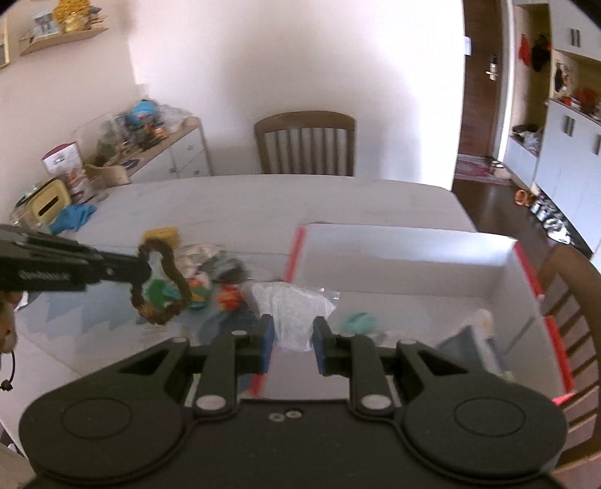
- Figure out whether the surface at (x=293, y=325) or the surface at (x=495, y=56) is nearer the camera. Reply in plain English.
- The closer one is the surface at (x=293, y=325).
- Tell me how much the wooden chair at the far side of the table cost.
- I can't tell what the chair cost from the photo.
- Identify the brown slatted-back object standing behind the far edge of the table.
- It is a wooden chair.
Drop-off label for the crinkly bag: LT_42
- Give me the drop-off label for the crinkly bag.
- The drop-off label for the crinkly bag is LT_42.
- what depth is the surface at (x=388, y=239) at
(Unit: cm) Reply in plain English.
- The surface at (x=388, y=239) sits about 32 centimeters away.
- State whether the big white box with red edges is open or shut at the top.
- Open at the top
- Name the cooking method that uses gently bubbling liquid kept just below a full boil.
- Simmering
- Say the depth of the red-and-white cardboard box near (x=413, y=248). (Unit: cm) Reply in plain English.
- Close to 32 centimeters.
